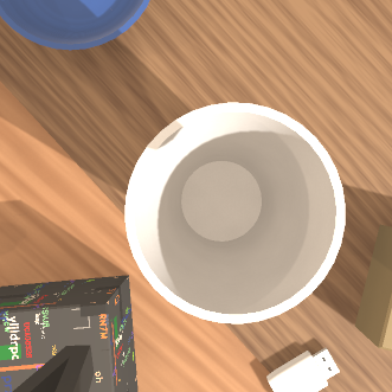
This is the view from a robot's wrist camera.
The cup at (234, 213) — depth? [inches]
9.8 inches

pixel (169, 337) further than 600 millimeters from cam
no

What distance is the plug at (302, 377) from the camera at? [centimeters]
24.7 centimeters

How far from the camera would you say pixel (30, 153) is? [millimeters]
257 millimeters

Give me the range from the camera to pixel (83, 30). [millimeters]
246 millimeters

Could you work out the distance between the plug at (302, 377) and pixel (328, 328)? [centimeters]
3.0 centimeters

